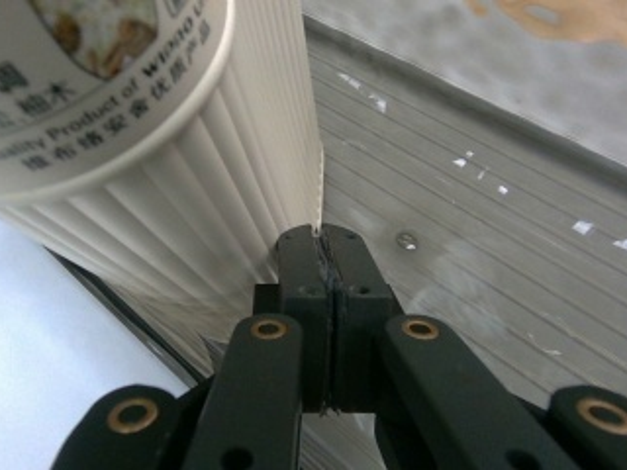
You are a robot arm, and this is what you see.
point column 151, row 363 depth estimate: 6 inches
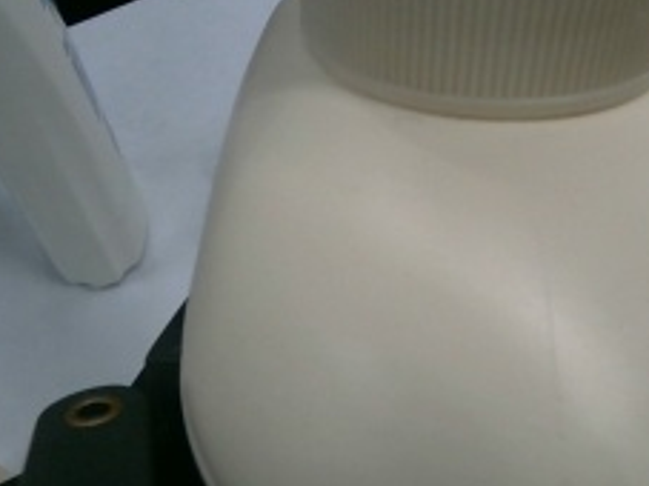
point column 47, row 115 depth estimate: 11 inches
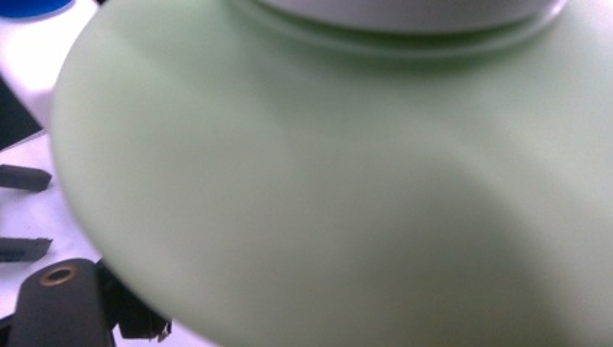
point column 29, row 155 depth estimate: 14 inches
